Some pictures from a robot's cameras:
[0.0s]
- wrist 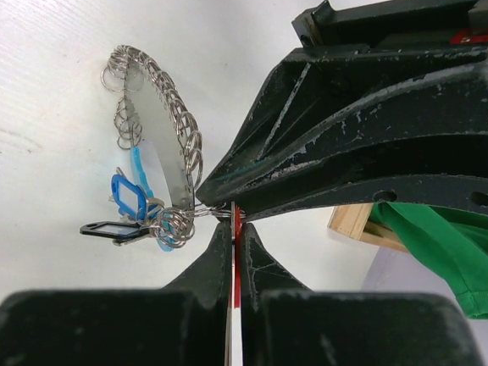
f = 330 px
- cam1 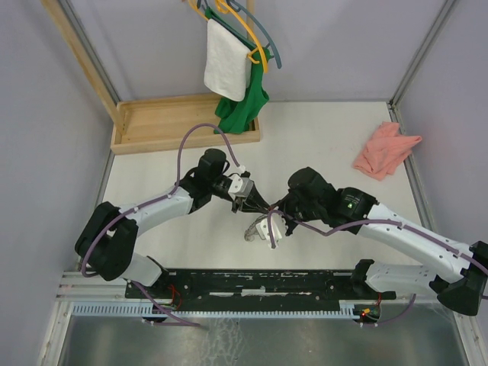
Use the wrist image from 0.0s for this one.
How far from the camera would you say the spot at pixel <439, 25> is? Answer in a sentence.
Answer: The scene depth at the spot at pixel <439, 25> is 10.9 centimeters.
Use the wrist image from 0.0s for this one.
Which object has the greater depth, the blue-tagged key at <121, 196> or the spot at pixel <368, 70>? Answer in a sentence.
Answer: Of the blue-tagged key at <121, 196> and the spot at pixel <368, 70>, the one farther from the camera is the blue-tagged key at <121, 196>.
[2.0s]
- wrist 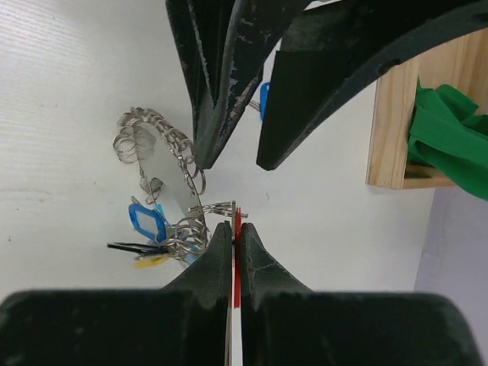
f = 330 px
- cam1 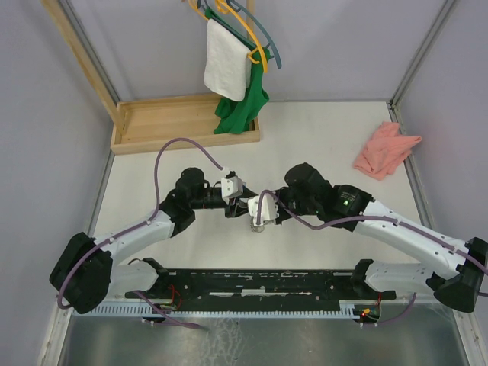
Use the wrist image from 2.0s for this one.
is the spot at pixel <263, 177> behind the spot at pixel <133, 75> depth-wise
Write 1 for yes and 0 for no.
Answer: 1
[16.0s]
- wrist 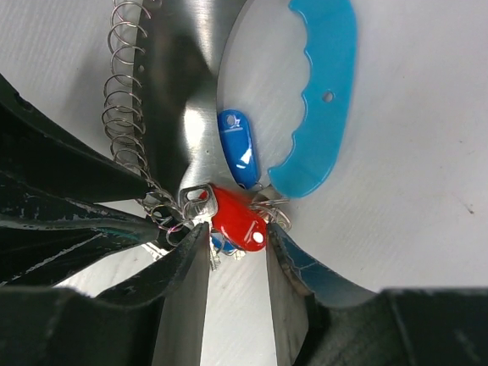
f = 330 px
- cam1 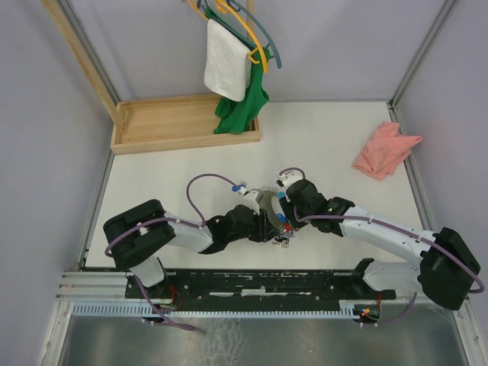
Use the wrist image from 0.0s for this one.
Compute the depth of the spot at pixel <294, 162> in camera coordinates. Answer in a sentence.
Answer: Seen from the camera, the spot at pixel <294, 162> lies at a depth of 13.3 centimeters.
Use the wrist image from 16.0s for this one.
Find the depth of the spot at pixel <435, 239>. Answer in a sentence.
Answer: In camera coordinates, the spot at pixel <435, 239> has a depth of 20.8 centimeters.
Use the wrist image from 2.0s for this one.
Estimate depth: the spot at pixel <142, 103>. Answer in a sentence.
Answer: The camera sees the spot at pixel <142, 103> at a depth of 31.5 centimeters.
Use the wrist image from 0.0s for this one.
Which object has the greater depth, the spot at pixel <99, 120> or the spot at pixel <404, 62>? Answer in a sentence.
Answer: Between the spot at pixel <99, 120> and the spot at pixel <404, 62>, the one lying at greater depth is the spot at pixel <99, 120>.
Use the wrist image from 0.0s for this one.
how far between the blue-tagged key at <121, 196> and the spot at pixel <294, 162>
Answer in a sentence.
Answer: From the blue-tagged key at <121, 196> to the spot at pixel <294, 162> it is 22.2 centimeters.
